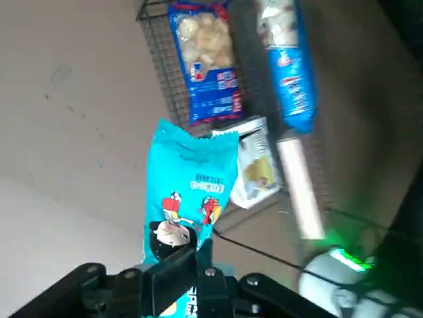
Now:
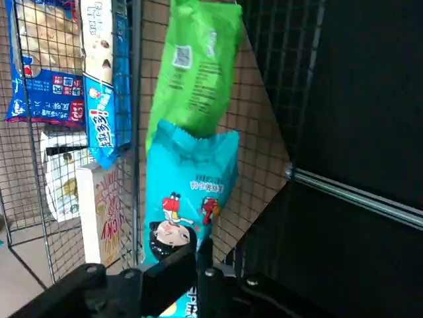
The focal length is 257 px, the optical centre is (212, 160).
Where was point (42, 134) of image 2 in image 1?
[214, 132]
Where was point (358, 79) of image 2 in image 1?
out of view
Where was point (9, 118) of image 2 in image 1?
[192, 123]
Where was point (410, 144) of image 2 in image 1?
out of view
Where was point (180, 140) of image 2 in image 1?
moved
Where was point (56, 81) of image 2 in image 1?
[219, 77]
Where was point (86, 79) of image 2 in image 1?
[274, 50]
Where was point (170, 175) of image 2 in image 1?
moved
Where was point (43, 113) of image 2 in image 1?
[215, 111]
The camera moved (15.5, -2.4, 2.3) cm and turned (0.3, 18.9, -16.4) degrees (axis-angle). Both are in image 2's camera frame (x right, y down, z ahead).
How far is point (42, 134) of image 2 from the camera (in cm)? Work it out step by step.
In image 1: (214, 132)
Lens distortion: small
With the camera's turn undone = (214, 132) rotated by (-0.3, -18.9, 16.4) degrees = (136, 121)
Disparity in x = 136 - 42 = 94 px
Pixels from centre = 136 - 212 = -76 px
Depth = (focal length * move right - pixels from centre * move ahead) / disparity = (257 * 15.5 - (-76) * 2.3) / 94 = (3983.5 - (-174.8)) / 94 = 4158.3 / 94 = 44.2 cm
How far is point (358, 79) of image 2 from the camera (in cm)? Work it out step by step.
In image 1: out of view, so can't triangulate
Depth by eye ~ 56.1 cm
